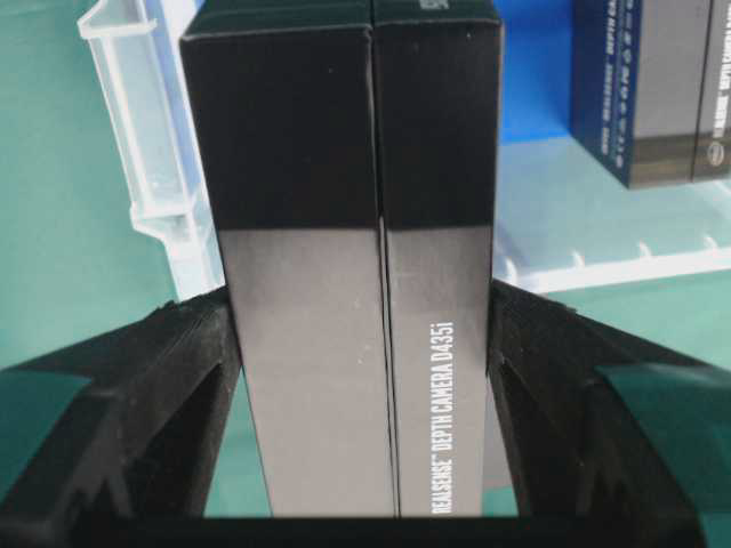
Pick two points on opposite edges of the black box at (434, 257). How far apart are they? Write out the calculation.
Actual size: about 2.0 cm
Edges: (386, 258), (490, 257)
Apparent size = sqrt((490 - 386)^2 + (258 - 257)^2) = 104 px
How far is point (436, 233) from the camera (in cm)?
13.9
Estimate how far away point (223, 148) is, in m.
0.129
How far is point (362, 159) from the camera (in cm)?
13.0
